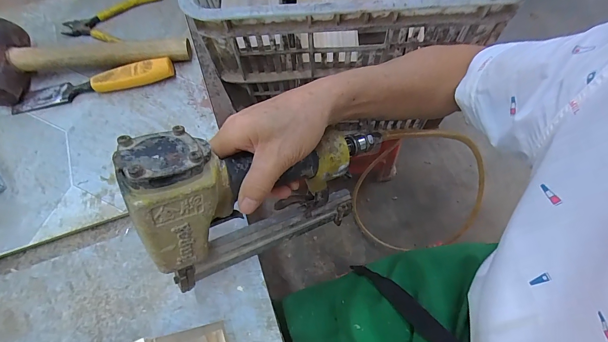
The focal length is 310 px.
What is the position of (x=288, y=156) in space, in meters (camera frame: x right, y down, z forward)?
(-0.012, -0.011, 0.244)

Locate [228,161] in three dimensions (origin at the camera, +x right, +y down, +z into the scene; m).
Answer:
(-0.061, -0.008, 0.251)

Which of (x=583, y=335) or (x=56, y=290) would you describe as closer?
(x=583, y=335)

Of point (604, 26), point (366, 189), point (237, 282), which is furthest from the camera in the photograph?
point (366, 189)

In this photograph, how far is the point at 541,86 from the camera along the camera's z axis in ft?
0.790

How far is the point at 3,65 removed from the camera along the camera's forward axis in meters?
0.410

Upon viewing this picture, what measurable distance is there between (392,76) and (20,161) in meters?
0.484

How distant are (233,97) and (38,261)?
34.4 centimetres

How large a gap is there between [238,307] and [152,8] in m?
0.471

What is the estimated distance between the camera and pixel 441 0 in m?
0.352

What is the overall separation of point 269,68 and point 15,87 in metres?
0.345

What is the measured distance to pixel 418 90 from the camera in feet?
1.021

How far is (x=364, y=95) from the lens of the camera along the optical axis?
0.283 metres

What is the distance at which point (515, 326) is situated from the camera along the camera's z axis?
25.2cm

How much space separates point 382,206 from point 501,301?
0.799m

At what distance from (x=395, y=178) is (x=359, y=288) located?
0.721m

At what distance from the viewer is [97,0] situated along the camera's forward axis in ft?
1.660

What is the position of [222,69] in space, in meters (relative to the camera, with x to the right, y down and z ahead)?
(-0.122, -0.152, 0.466)

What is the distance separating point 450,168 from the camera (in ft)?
3.670

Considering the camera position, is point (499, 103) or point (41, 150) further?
point (41, 150)

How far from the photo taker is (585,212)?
208 mm

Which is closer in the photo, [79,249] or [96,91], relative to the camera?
[79,249]

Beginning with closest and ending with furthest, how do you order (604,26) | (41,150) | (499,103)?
(604,26)
(499,103)
(41,150)
